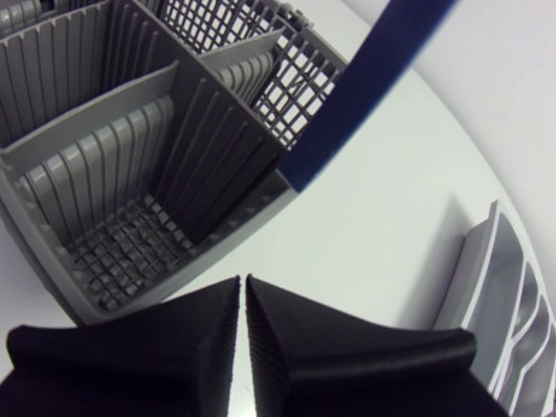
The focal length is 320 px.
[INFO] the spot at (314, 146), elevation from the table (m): 0.13
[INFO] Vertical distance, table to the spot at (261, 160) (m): 0.09
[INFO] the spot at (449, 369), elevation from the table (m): 0.16
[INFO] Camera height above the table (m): 0.19
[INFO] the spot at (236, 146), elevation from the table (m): 0.09
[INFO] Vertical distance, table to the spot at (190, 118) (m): 0.08
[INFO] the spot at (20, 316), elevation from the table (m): 0.00
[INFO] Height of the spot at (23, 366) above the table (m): 0.14
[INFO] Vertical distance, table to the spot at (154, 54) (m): 0.09
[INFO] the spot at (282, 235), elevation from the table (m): 0.00
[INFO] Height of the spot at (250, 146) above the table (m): 0.09
